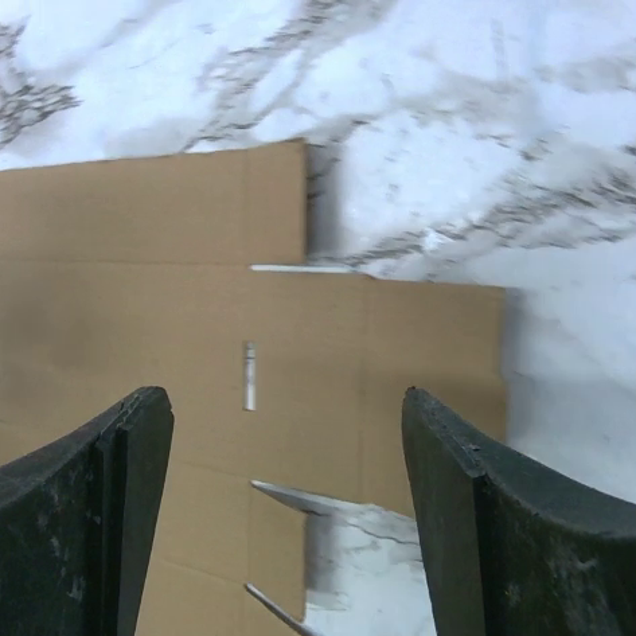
Input: Robot, how far are your fingertips from the cardboard at (109, 299) (centimetres)? Round it. Number only.
Output: 16
